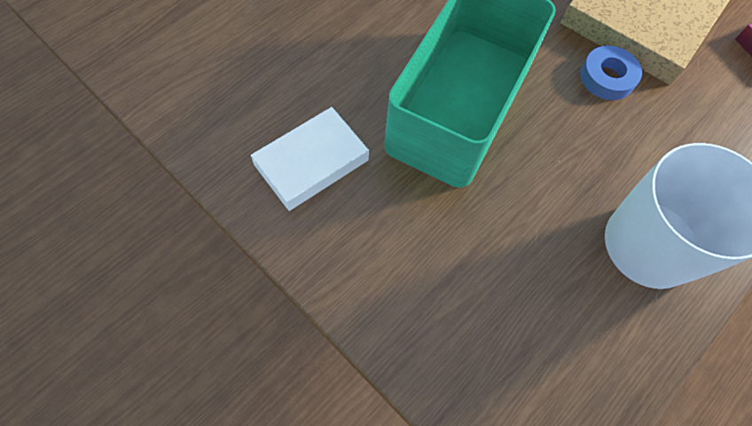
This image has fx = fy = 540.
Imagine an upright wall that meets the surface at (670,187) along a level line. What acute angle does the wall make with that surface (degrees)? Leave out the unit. 5
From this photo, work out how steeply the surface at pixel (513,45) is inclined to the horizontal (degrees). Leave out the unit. 90
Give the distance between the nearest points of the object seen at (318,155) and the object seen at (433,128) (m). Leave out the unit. 0.02
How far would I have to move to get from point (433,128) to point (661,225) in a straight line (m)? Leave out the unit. 0.22
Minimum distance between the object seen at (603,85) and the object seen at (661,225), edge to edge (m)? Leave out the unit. 0.14
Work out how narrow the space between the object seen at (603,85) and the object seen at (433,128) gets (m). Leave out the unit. 0.06
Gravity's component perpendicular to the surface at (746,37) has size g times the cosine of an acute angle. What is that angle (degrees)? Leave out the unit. 90
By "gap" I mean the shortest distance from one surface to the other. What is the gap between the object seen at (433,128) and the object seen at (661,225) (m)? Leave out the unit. 0.14
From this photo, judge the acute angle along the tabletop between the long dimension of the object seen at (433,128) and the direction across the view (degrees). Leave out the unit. 62
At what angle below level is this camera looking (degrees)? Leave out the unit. 66
